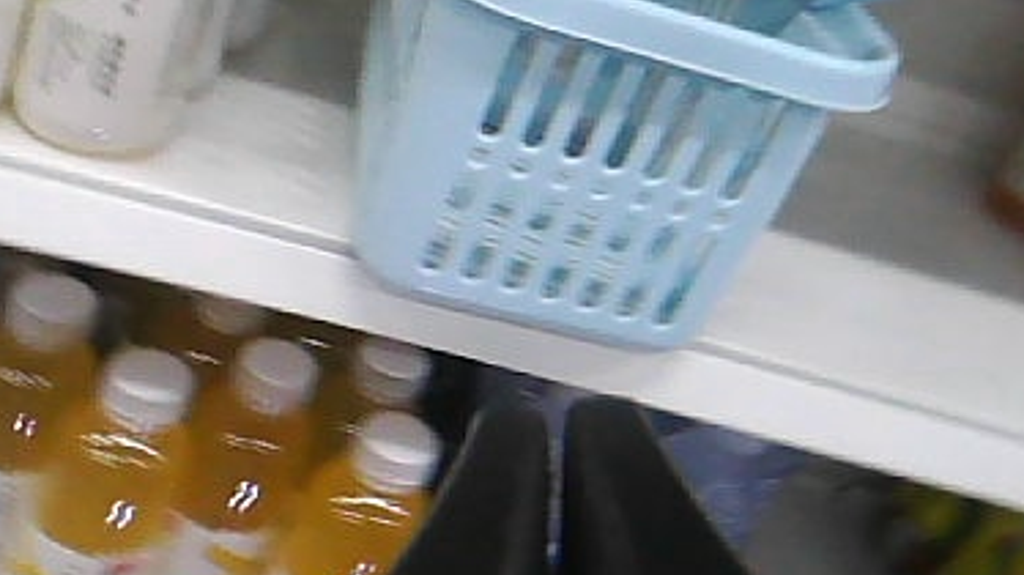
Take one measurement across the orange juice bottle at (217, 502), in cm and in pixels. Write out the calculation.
Actual span: about 5.2 cm
Opposite edges: (179, 491), (281, 522)
Span in the image = sqrt((281 - 179)^2 + (522 - 491)^2) = 107 px
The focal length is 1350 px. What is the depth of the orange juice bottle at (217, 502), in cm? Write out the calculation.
Distance = focal length * actual span / span in the image = 1350 * 5.2 / 107 = 65.6 cm
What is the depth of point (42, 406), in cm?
64.0
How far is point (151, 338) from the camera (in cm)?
69.7
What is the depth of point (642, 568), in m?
0.087
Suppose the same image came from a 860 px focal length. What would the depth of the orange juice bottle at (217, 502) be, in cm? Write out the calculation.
Distance = focal length * actual span / span in the image = 860 * 5.2 / 107 = 41.8 cm
